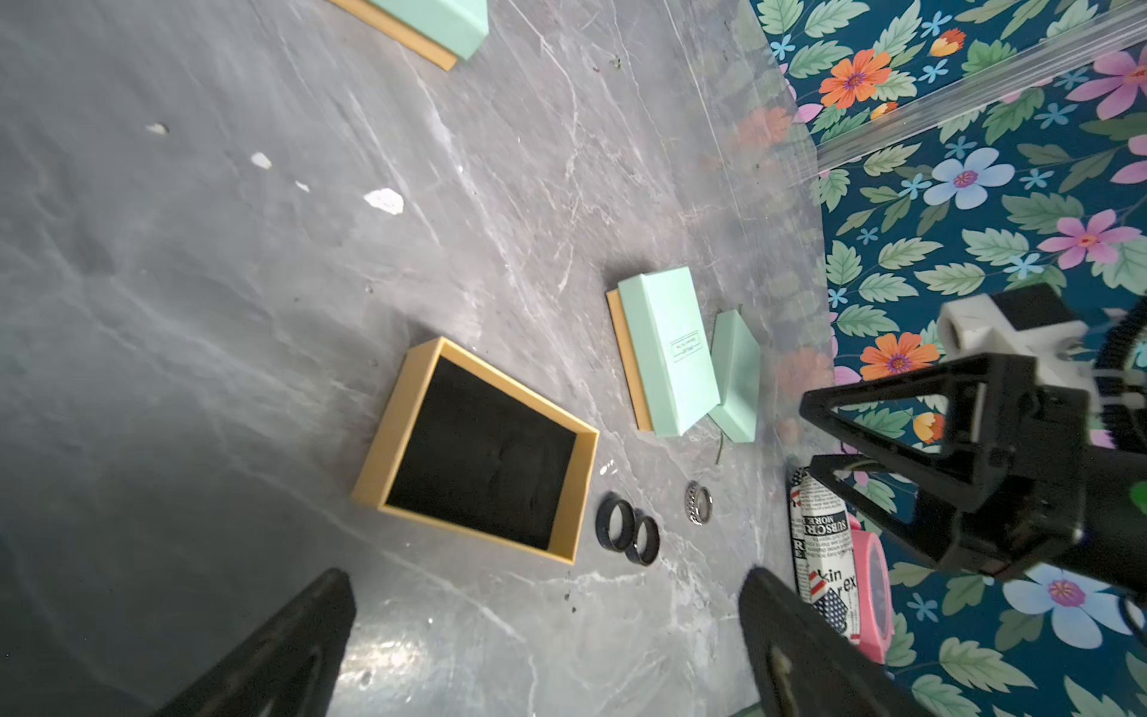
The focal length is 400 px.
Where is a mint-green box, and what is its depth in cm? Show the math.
Pixel: (659, 297)
Edges: (652, 273), (691, 426)
Size in the image = √((691 − 652)² + (426 − 273)²) = 158 px
True size ≈ 7.7 cm
Depth = focal length × true size / size in the image = 400 × 7.7 / 158 = 19.5 cm
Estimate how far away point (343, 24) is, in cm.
13.8
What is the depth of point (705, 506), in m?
0.264
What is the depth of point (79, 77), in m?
0.093
